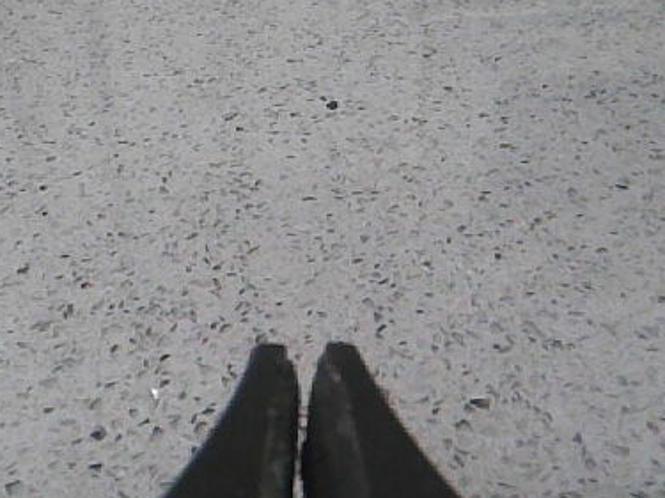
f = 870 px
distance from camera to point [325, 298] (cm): 19.6
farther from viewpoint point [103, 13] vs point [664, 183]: point [103, 13]
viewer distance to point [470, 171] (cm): 23.1
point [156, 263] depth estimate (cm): 20.7
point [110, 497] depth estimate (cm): 16.0
